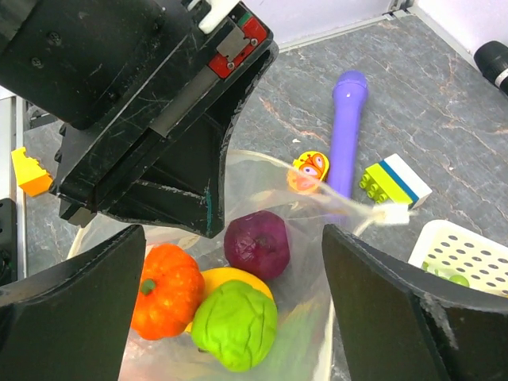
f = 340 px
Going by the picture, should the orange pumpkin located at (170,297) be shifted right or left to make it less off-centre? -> Right
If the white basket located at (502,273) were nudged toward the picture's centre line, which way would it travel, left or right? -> Left
